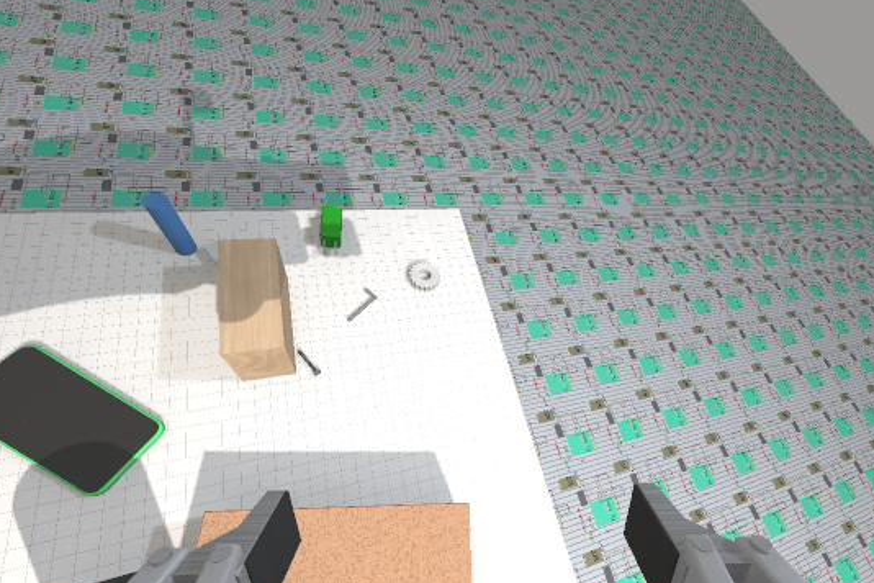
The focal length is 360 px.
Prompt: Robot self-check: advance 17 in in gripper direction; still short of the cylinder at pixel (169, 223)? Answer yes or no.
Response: No.

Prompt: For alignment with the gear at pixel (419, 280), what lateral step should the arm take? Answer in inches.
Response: I'd say 1.9 in to the left.

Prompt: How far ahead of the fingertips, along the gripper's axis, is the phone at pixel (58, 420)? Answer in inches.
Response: It's 6.5 in.

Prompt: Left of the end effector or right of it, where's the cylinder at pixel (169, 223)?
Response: Looks like left.

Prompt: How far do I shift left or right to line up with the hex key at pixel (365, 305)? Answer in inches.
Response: 4.2 in to the left, roughly.

